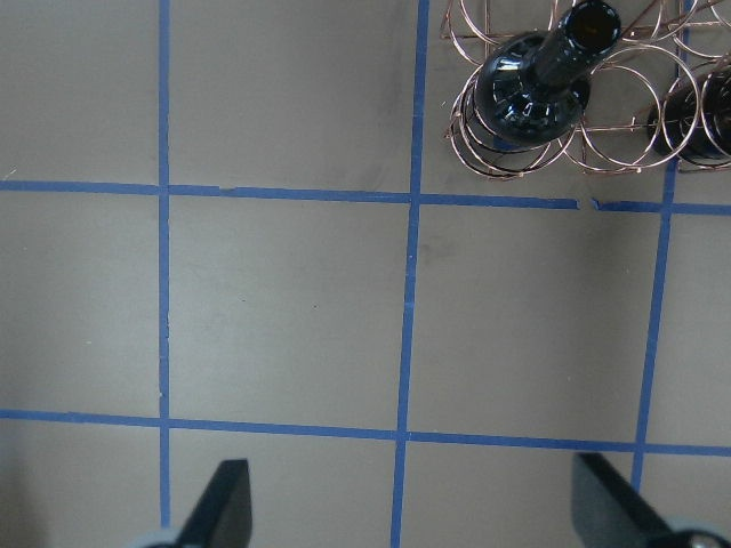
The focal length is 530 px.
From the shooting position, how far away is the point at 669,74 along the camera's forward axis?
0.481 meters

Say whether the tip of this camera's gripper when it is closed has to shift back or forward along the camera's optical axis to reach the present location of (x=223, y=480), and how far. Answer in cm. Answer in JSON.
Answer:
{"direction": "back", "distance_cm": 2.9}

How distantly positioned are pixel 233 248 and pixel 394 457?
267 millimetres

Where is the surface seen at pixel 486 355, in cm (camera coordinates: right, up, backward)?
(11.3, -8.5, -52.4)

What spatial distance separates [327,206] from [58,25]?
0.307 meters

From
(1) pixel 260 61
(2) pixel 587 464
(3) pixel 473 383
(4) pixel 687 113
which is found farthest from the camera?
(3) pixel 473 383

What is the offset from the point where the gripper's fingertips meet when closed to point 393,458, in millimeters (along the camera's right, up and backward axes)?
(11, -133, -382)

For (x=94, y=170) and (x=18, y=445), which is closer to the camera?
(x=94, y=170)

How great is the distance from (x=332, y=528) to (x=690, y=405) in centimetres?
38.4

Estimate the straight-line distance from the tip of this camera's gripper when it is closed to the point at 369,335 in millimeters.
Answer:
367

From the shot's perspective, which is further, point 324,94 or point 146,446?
point 146,446

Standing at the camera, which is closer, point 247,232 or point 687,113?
point 687,113

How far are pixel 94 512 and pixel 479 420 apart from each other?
1.381ft

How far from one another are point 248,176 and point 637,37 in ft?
1.257

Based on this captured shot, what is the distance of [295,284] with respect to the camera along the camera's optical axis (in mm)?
522

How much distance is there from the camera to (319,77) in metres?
0.496

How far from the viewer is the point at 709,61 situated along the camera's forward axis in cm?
48.0

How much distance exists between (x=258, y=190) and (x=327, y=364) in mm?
186

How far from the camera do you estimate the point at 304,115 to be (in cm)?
50.1

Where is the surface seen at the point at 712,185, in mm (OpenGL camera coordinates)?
(319, 80, -494)

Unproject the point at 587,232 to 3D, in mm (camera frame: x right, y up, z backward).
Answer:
(206, 37, -504)

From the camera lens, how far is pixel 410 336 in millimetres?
525

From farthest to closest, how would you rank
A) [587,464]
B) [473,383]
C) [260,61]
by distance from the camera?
[473,383]
[260,61]
[587,464]

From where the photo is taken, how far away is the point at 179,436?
0.548m

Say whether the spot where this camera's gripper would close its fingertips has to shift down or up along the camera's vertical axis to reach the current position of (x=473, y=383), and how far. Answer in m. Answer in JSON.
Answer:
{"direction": "down", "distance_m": 0.053}

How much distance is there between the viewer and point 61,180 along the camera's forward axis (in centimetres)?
51.8

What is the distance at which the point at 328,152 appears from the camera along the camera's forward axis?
505 millimetres
